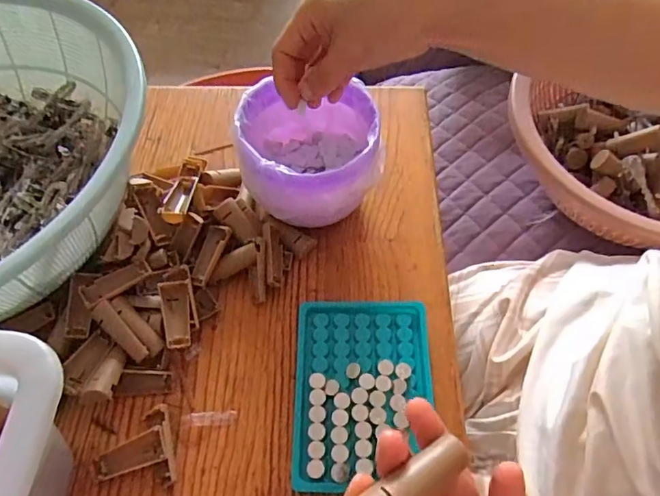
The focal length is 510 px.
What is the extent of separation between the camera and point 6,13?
437 mm

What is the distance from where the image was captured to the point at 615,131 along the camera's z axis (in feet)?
1.674

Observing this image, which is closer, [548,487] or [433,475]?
[433,475]

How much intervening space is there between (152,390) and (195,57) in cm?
111.3

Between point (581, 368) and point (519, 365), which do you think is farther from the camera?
point (519, 365)

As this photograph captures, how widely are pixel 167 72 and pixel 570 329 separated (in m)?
1.159

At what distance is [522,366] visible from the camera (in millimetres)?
393

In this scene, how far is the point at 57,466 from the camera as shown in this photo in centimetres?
30.0

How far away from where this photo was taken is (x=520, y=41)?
1.050ft

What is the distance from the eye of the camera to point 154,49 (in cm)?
126.8

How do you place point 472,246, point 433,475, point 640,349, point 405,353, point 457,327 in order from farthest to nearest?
point 472,246 > point 457,327 > point 405,353 > point 640,349 > point 433,475

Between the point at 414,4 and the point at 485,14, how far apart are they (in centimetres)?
4.3

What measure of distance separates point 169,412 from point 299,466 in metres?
0.097

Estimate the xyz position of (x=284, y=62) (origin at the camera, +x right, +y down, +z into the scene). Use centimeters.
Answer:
(-3.0, -12.1, 33.4)

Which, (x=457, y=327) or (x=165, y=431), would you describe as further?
(x=457, y=327)

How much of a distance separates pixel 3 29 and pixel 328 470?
0.454 m

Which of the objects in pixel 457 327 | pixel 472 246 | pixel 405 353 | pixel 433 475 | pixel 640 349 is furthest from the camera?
pixel 472 246

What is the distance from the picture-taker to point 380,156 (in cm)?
39.6

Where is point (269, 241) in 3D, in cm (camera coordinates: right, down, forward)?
(-4.8, -0.5, 40.2)

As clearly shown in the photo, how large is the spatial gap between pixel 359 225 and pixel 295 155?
0.274 ft

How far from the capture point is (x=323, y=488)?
1.063ft

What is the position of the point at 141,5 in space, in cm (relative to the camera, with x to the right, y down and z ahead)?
(-56.5, -72.8, 154.0)

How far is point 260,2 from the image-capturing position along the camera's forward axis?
4.797 feet
